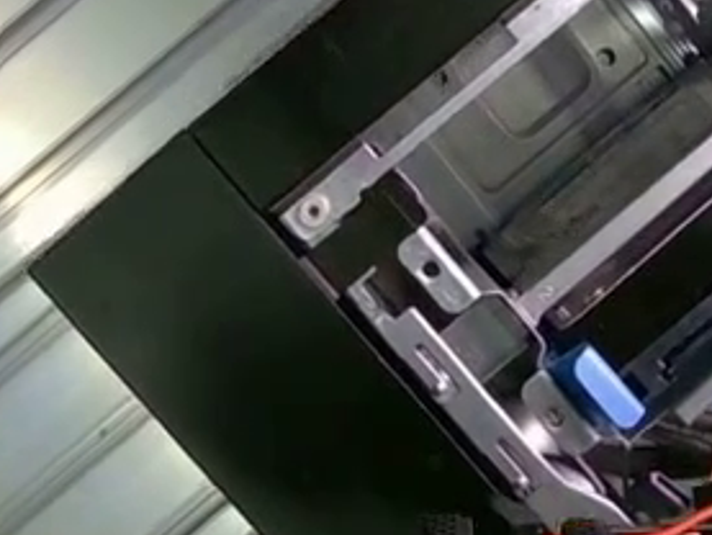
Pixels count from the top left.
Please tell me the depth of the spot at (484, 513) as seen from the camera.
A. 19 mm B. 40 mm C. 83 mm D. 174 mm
D.
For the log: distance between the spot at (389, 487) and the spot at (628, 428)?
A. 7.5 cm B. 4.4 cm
B.
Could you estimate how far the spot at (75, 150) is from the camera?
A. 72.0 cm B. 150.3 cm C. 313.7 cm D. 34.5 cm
D.
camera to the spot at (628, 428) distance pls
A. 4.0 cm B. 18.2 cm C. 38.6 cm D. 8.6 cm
B.
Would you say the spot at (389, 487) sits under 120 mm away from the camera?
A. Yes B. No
B.
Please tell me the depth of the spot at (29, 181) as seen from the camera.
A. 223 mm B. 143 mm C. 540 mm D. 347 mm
D.
